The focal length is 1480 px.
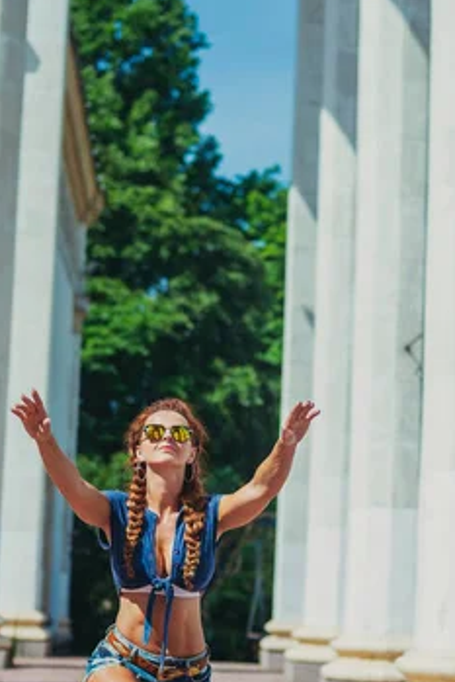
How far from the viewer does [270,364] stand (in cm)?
5603

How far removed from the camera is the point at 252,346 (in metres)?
54.0

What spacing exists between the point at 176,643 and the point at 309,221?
87.0 feet

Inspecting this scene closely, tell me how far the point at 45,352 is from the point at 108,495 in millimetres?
26797

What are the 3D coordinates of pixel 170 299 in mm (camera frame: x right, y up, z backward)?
(-2014, 1452, -52608)

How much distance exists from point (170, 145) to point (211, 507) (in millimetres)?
50399

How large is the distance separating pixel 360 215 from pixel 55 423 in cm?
2418

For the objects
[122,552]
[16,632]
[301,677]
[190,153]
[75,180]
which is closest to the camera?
[122,552]

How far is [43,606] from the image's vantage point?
38.2 meters

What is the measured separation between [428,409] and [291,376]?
18752 mm

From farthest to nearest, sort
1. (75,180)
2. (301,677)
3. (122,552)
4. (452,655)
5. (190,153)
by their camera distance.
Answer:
(190,153) > (75,180) > (301,677) > (452,655) > (122,552)

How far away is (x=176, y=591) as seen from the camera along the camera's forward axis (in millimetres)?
7586

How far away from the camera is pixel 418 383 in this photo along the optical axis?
20.7m

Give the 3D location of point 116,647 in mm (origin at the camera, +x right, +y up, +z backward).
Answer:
(-576, -1587, -7577)

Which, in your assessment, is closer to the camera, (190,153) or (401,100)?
(401,100)

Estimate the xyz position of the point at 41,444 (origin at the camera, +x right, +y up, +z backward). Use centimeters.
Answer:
(-91, -51, -719)

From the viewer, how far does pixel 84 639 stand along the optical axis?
50.0 meters

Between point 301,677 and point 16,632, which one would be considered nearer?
point 301,677

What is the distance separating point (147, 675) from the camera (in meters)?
7.51

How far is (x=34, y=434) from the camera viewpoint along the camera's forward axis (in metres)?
7.20

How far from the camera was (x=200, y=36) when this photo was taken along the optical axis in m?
59.6

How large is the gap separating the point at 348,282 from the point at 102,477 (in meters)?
23.7
